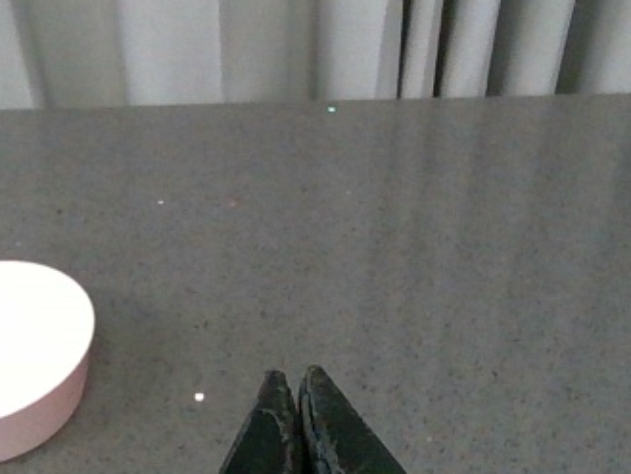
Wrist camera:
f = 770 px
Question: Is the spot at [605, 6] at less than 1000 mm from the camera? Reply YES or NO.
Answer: YES

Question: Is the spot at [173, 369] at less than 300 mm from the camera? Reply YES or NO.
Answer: NO

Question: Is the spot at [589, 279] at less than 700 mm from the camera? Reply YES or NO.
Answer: YES

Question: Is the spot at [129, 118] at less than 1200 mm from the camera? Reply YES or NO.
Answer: YES

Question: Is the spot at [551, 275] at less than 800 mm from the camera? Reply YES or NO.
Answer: YES

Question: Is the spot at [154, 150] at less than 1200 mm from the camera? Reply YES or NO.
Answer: YES

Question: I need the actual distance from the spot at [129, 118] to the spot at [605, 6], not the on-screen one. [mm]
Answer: ~439 mm

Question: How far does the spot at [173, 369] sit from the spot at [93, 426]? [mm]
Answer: ~56 mm

